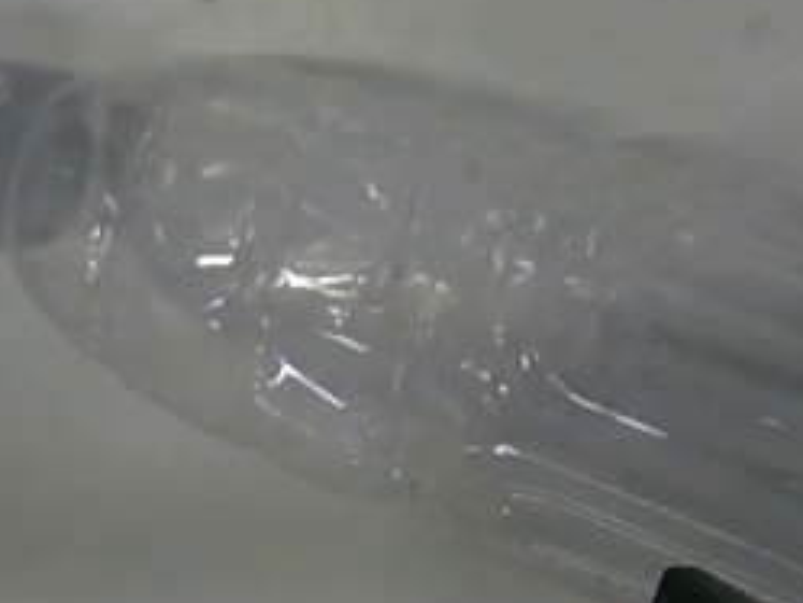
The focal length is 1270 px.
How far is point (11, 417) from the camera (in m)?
0.282
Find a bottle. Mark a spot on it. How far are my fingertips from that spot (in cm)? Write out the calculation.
Where the fingertips would meet: pixel (285, 595), depth ≈ 14.9 cm
Bottle: pixel (633, 359), depth ≈ 23.7 cm
Ahead = object depth − fingertip depth = 23.7 − 14.9 = 8.8 cm
Right of the fingertips ≈ 6.2 cm
Down from the fingertips ≈ -3.3 cm
Total distance = √(ahead² + right² + down²) = √(8.8² + 6.2² + (-3.3)²) = 11.3 cm
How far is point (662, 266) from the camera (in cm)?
22.9
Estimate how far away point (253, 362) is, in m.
0.259
